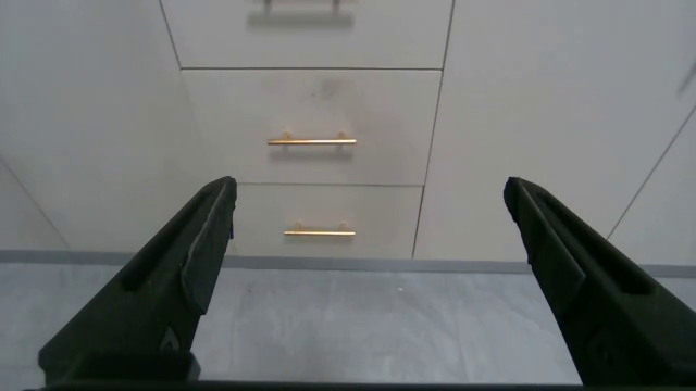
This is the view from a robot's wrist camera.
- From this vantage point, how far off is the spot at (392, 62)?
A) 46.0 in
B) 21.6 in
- B) 21.6 in
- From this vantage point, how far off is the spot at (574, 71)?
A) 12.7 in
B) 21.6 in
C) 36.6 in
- B) 21.6 in
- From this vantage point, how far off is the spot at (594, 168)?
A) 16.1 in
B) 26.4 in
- B) 26.4 in
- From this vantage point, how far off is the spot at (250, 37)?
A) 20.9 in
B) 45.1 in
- A) 20.9 in
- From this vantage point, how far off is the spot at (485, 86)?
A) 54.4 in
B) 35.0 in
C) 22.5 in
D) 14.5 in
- C) 22.5 in
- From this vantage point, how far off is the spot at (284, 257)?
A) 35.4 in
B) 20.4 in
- A) 35.4 in
